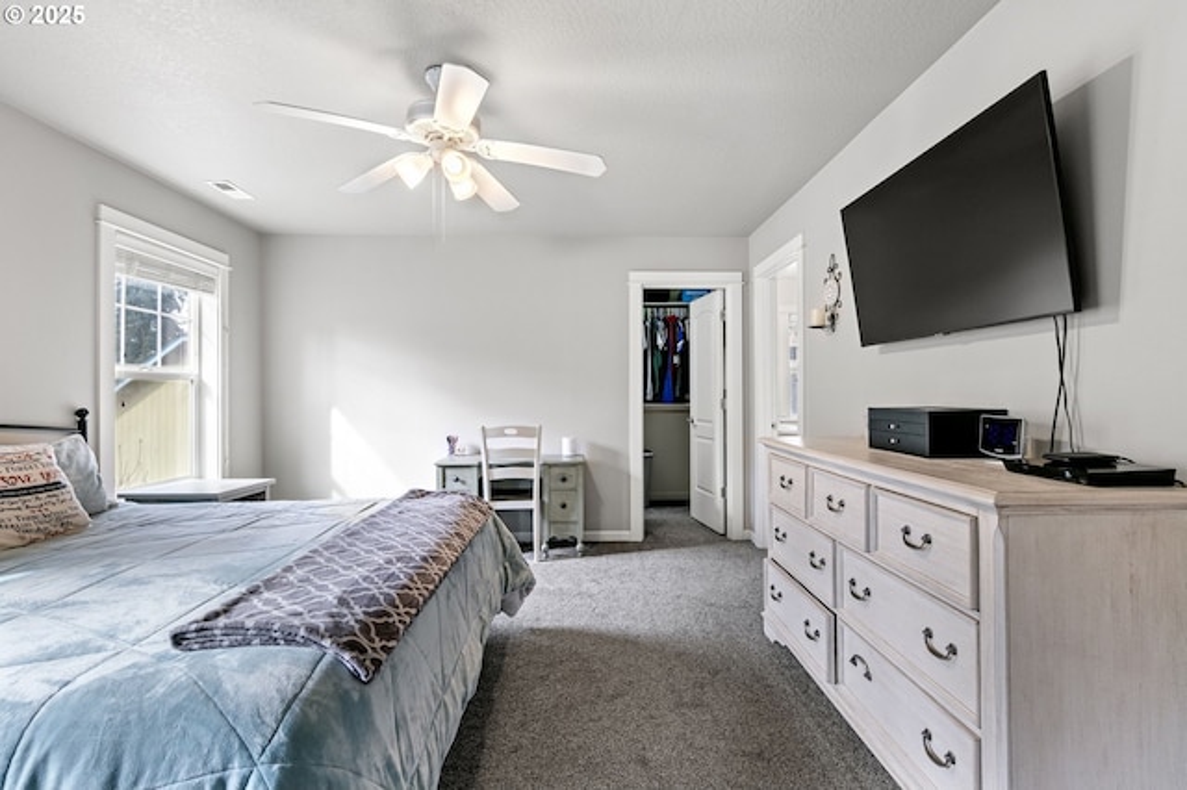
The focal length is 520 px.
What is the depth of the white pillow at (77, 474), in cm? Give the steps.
Opposite edges: (65, 436), (102, 512)
True span: about 34.6 cm
Apparent span = sqrt((102 - 65)^2 + (512 - 436)^2) = 85 px
Depth = focal length * true span / apparent span = 520 * 34.6 / 85 = 211.7 cm
